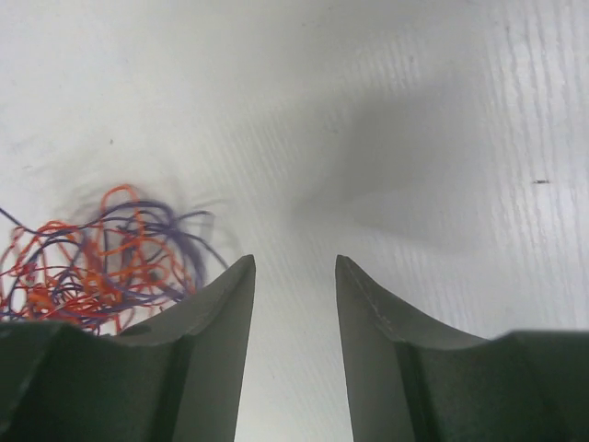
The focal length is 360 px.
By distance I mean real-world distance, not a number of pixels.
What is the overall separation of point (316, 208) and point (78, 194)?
0.556ft

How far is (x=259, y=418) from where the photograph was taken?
0.869 ft

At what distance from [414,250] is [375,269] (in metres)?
0.023

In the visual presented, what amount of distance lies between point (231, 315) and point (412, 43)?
13.0 centimetres

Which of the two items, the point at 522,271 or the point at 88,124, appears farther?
the point at 88,124

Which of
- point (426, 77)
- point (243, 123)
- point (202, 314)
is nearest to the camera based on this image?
point (202, 314)

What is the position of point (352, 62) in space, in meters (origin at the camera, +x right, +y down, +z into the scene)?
(0.023, -0.070, 0.160)

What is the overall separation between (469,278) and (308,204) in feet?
0.287

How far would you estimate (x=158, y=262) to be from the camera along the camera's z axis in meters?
0.231

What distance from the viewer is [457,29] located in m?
0.143

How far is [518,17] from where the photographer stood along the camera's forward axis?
0.446ft

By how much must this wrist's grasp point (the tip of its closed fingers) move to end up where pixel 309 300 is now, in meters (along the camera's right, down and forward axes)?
(0.007, 0.030, 0.062)

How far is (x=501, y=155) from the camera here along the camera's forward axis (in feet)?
0.502

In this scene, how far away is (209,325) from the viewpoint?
3.02 inches

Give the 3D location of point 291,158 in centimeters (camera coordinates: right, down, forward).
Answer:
(-0.5, -3.1, 18.4)

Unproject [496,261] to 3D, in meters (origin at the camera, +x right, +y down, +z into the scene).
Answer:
(0.092, 0.020, 0.169)

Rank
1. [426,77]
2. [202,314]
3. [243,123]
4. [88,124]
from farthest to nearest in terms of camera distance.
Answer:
[88,124] → [243,123] → [426,77] → [202,314]

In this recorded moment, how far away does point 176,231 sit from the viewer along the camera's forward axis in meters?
0.224

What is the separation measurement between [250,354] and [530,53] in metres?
0.222

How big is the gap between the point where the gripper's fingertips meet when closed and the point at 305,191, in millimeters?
50

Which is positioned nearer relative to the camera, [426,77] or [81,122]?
[426,77]

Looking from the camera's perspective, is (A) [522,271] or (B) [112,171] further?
(B) [112,171]

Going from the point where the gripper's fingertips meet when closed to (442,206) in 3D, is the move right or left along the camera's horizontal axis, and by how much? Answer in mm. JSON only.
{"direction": "right", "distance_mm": 67}

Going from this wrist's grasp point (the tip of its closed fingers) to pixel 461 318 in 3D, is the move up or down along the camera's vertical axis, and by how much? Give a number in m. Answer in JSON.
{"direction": "down", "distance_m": 0.033}

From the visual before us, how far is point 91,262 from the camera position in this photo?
23.9 centimetres

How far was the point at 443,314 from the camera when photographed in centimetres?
18.7

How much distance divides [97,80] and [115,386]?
216 millimetres
